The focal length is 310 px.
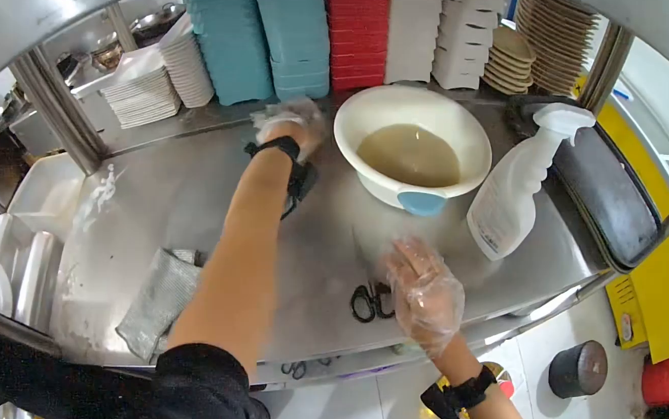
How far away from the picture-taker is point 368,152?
0.54 m

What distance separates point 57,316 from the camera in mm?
362

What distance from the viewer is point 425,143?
0.53m

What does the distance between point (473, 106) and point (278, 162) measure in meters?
0.61

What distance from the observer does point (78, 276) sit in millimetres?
406

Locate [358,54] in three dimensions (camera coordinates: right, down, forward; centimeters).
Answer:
(6.0, -33.6, 61.7)

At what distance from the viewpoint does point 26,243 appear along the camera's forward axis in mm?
603

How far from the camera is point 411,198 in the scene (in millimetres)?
402

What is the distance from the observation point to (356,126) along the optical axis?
0.55 meters

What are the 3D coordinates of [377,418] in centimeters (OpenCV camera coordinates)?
(21.6, 90.3, 113.2)

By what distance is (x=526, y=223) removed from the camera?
37.5cm

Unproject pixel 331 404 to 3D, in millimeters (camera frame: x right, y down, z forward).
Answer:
(7, 851, 1179)

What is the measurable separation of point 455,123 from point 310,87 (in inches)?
12.52

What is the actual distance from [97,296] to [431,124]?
661 millimetres

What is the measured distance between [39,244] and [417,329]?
35.18 inches

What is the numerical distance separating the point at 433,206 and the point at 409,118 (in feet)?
0.72

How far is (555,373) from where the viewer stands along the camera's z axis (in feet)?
3.85
